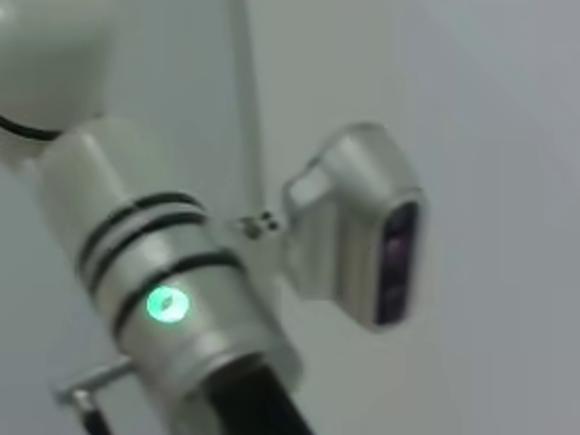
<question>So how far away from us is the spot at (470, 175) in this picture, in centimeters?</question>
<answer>It's about 96.5 cm away.</answer>
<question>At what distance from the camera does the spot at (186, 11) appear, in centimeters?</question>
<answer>Depth: 145.1 cm.</answer>
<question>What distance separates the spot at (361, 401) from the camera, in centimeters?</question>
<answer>Maybe 119.8 cm.</answer>
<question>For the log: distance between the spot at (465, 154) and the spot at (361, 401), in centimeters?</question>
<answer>Roughly 32.2 cm.</answer>
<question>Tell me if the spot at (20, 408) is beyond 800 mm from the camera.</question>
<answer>yes</answer>
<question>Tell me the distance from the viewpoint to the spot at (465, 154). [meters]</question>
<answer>Approximately 0.968 m.</answer>
